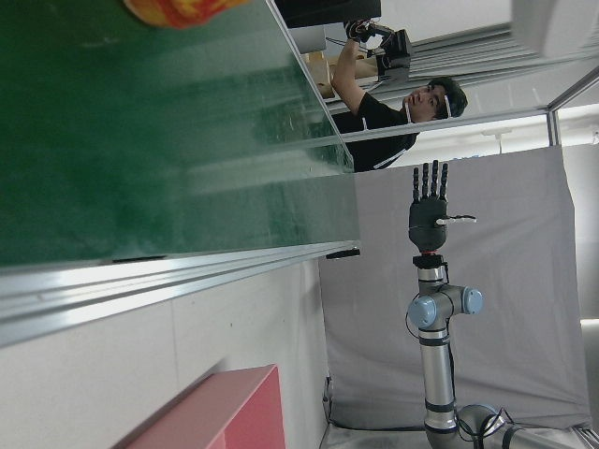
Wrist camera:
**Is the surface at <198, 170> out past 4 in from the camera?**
Yes

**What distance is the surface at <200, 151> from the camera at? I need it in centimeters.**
23.7 cm

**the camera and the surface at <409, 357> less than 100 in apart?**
Yes

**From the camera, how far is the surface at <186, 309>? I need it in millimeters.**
639 mm

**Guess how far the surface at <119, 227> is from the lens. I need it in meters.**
0.158 m

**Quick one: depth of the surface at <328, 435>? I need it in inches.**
59.9 in

